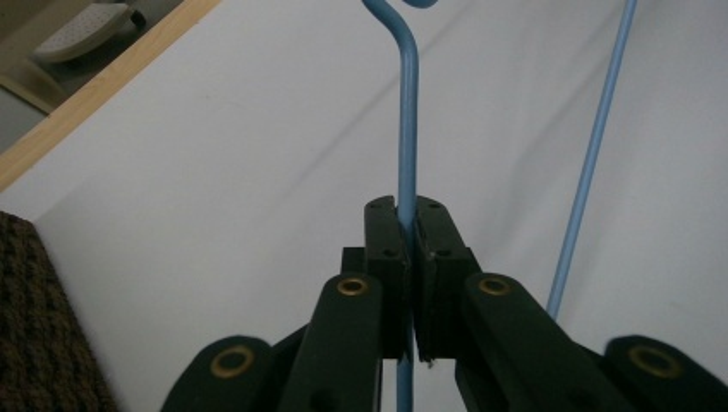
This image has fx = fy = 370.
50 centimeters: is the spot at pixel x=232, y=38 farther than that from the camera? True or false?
false
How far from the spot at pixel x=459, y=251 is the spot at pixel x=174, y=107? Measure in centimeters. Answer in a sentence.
distance from the spot at pixel x=174, y=107 to the spot at pixel x=459, y=251 is roughly 31.2 centimeters
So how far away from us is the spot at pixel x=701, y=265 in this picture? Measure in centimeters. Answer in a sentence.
From the lens, the spot at pixel x=701, y=265 is about 16.5 centimeters away.
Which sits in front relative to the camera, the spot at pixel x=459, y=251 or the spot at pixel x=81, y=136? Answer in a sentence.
The nearer to the camera, of the spot at pixel x=459, y=251 and the spot at pixel x=81, y=136, is the spot at pixel x=459, y=251.
